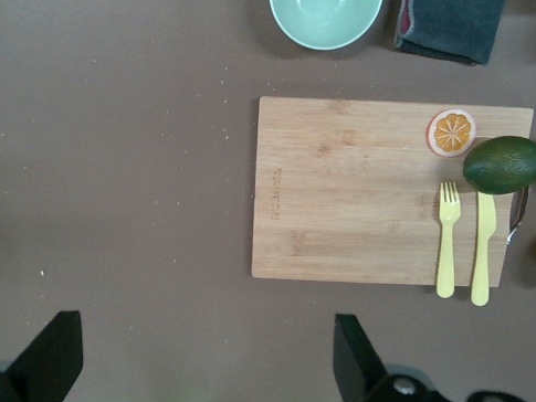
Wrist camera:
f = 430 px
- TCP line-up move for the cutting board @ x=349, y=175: right: 15.0 cm / up: 0.9 cm
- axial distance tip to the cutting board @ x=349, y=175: 36.9 cm
